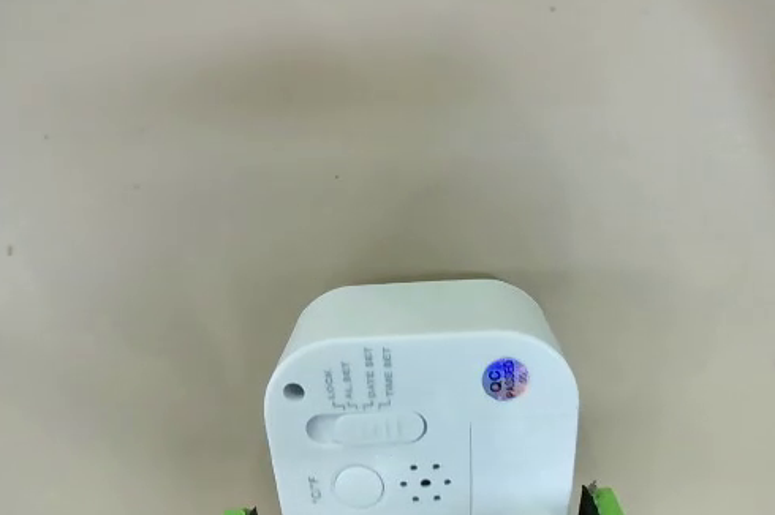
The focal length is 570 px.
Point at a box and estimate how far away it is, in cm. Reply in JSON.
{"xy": [419, 460], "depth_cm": 12.6}
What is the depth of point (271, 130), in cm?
14.8
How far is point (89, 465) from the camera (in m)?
0.191
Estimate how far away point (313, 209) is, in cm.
15.4
